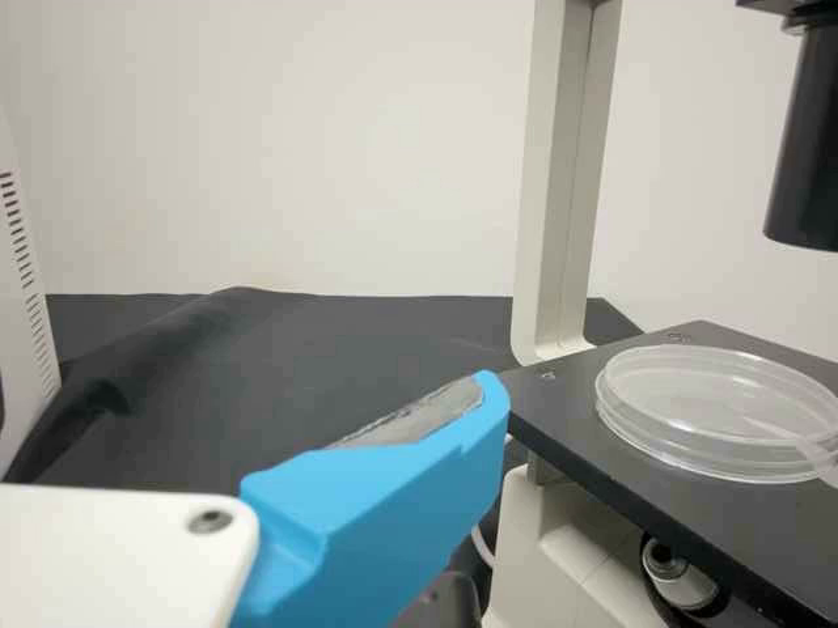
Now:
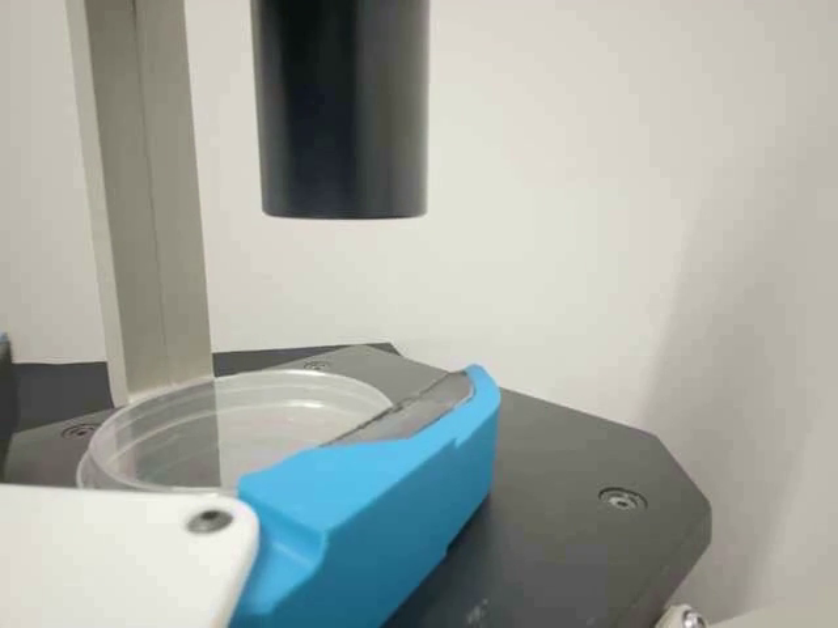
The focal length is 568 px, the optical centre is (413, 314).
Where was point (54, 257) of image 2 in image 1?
[318, 248]
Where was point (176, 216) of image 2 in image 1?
[582, 230]
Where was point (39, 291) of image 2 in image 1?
[301, 275]
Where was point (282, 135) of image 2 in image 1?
[809, 187]
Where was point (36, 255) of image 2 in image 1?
[304, 245]
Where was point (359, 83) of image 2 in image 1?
out of view
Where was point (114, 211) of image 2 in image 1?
[550, 223]
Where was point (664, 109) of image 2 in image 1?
out of view
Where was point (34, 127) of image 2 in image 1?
[326, 141]
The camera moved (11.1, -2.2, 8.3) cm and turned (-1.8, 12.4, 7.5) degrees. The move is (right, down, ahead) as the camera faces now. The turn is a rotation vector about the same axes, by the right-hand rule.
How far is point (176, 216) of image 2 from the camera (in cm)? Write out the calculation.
In image 1: (582, 230)
Lens distortion: small
Without the rotation = (582, 230) rotated by (1.8, -12.4, -7.5) degrees = (442, 202)
Shift in x = 442 − 176 = 266 px
Pixels from centre = 442 − 413 = 29 px
Depth = (focal length × move right − pixels from centre × move ahead) / shift = (568 × 11.1 − 29 × 8.3) / 266 = (6304.8 − 240.7) / 266 = 6064.1 / 266 = 22.8 cm
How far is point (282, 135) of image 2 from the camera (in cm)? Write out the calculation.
In image 1: (809, 187)
Lens distortion: small
Without the rotation = (809, 187) rotated by (1.8, -12.4, -7.5) degrees = (633, 145)
Shift in x = 633 − 282 = 351 px
Pixels from centre = 633 − 413 = 220 px
Depth = (focal length × move right − pixels from centre × move ahead) / shift = (568 × 11.1 − 220 × 8.3) / 351 = (6304.8 − 1826) / 351 = 4478.8 / 351 = 12.8 cm
